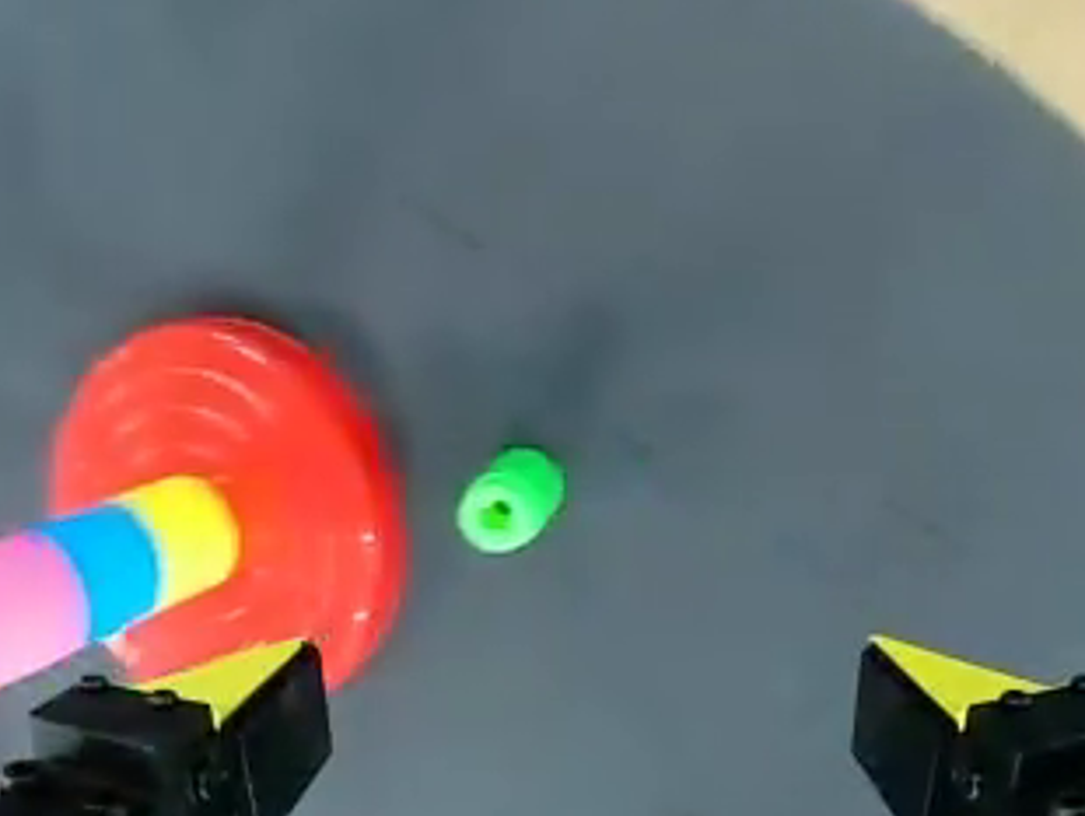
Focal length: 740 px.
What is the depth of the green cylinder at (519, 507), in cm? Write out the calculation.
Physical span ≈ 2.7 cm
Edges: (482, 470), (543, 532)
Span in the image = √((543 - 482)² + (532 - 470)²) = 87 px
Depth = focal length · physical span / span in the image = 740 · 2.7 / 87 = 23.0 cm
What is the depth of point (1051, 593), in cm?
26.7
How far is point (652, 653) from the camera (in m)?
0.277
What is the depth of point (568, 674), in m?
0.280
